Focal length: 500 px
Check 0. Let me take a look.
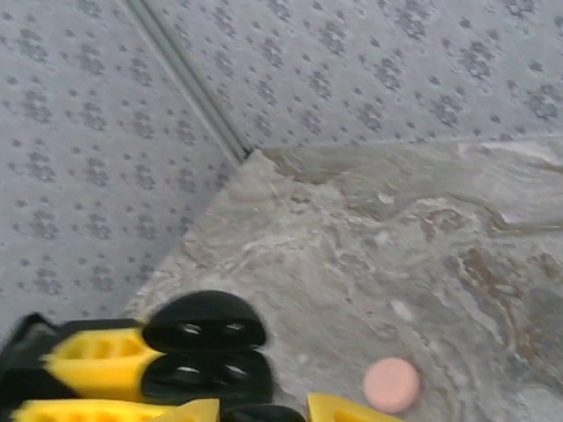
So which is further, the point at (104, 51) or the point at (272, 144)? The point at (272, 144).
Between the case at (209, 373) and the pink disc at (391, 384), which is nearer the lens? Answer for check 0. The case.
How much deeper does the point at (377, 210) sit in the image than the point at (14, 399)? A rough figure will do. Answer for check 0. 44cm.
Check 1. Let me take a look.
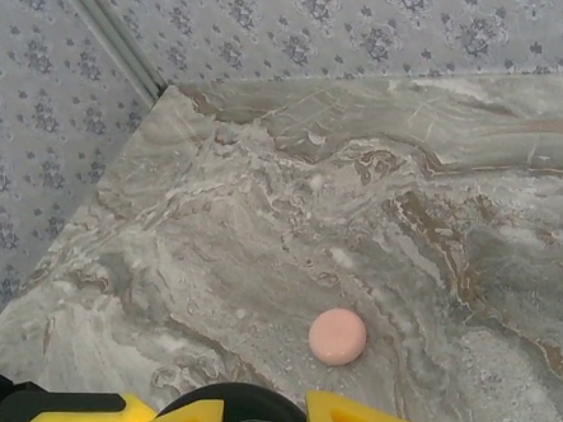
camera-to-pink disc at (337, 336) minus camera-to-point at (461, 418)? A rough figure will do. 6cm.
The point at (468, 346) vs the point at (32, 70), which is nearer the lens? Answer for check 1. The point at (468, 346).
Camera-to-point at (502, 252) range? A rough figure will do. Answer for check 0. 49cm.
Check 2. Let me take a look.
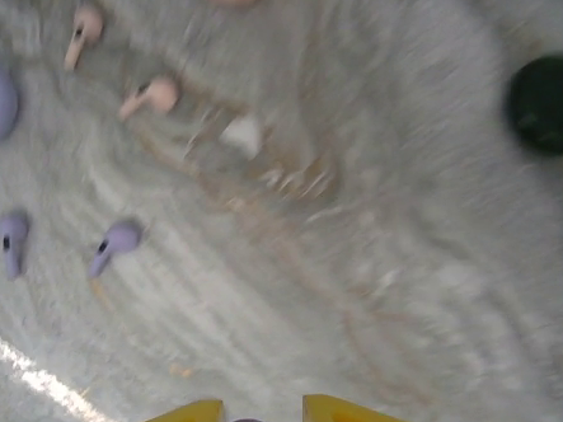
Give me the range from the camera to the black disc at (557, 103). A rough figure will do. 24cm.
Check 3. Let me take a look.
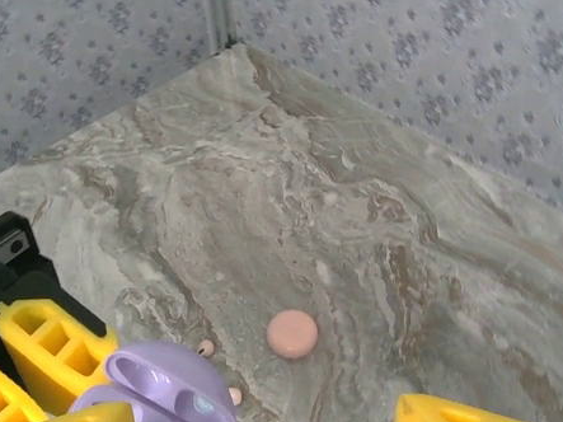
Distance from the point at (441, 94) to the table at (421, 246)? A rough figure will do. 22cm.
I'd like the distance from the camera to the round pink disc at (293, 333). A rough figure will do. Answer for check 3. 48cm.
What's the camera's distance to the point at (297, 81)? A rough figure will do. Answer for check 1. 70cm.
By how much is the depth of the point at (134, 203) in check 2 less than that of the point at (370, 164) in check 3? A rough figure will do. 40cm.
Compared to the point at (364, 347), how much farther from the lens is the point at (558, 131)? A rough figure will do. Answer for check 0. 10cm.
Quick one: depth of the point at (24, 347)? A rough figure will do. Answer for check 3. 17cm.
